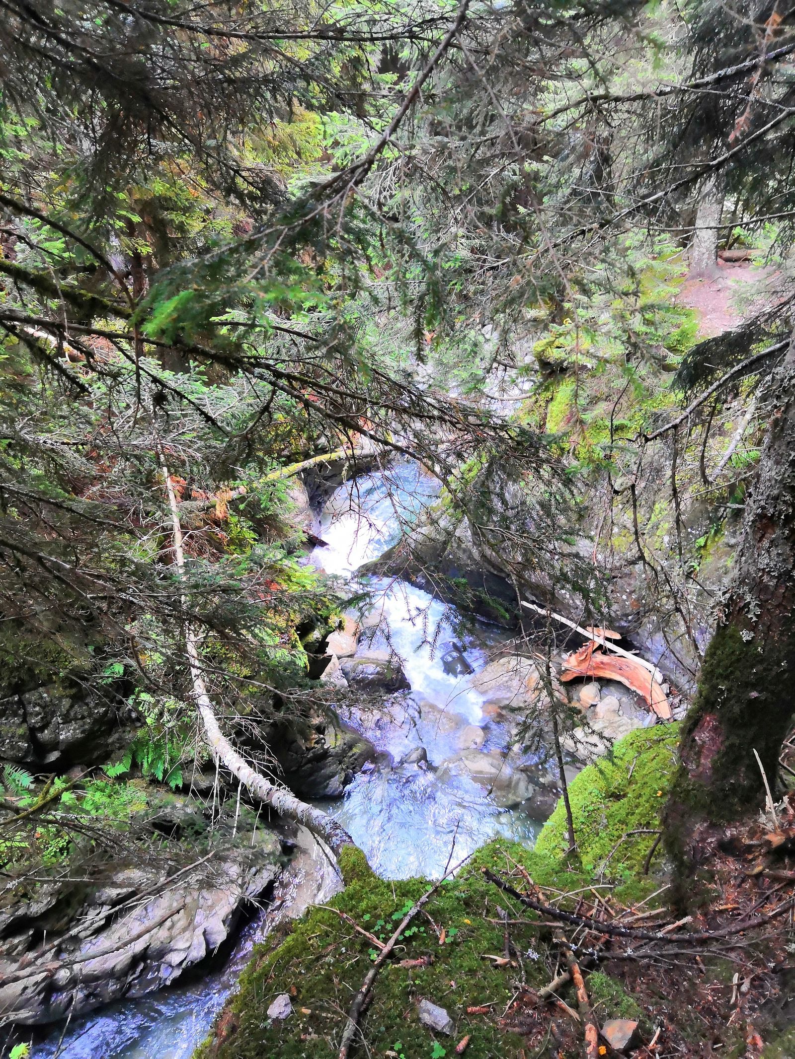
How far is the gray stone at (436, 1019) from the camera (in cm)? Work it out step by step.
Opposite edges: (417, 1008), (455, 1028)
Real size ≈ 20.3 cm
Apparent size = √((455 - 417)² + (1028 - 1008)²) = 43 px
Focal length ≈ 510 px
Distance from the camera = focal length · real size / apparent size = 510 · 20.3 / 43 = 240.8 cm
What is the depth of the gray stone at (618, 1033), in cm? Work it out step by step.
Opposite edges: (601, 1035), (639, 1035)
Real size ≈ 16.8 cm
Apparent size = 639 - 601 = 38 px
Distance from the camera = focal length · real size / apparent size = 510 · 16.8 / 38 = 225.5 cm
